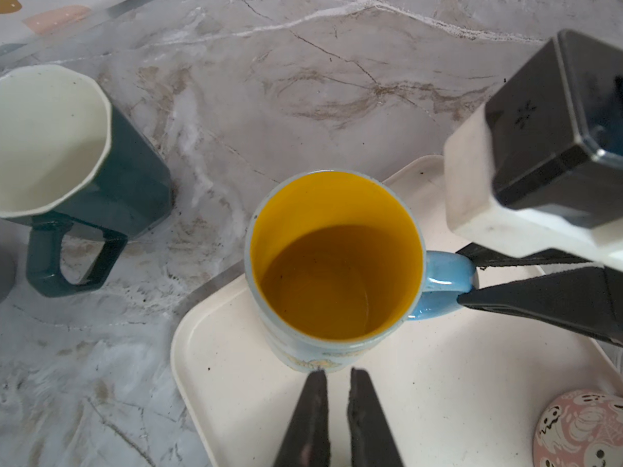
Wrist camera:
Counting only the direction the gripper points, the dark green mug located at (51,161) is ahead of the jaw tips by 162 mm.
The end effector points straight at the dark green mug located at (51,161) after shifting 194 mm left and 2 mm up.
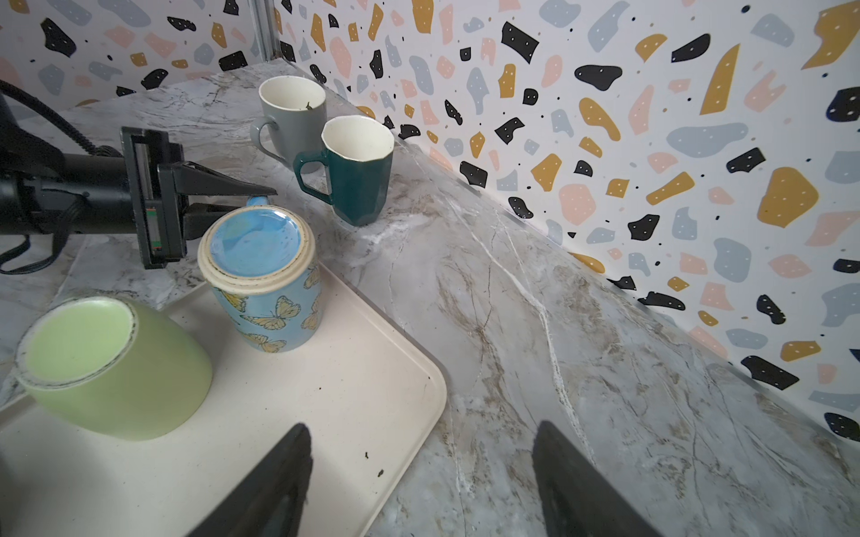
Counting only the direction the gripper points, the blue butterfly mug located at (258,247) is ahead of the jaw tips by 158 mm.
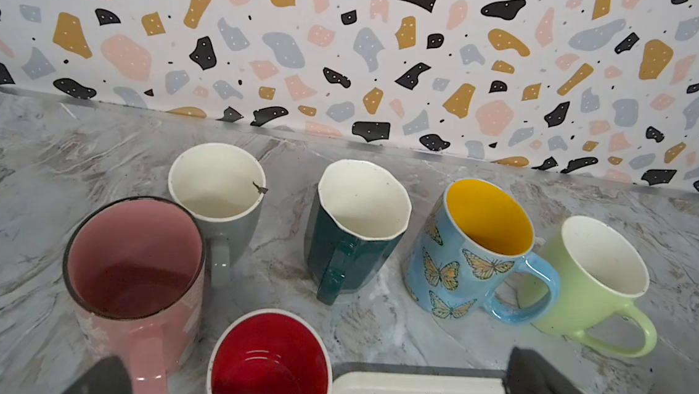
Counting only the direction the gripper points, the white mug located at (267,388) is ahead of the jaw tips by 160 mm.
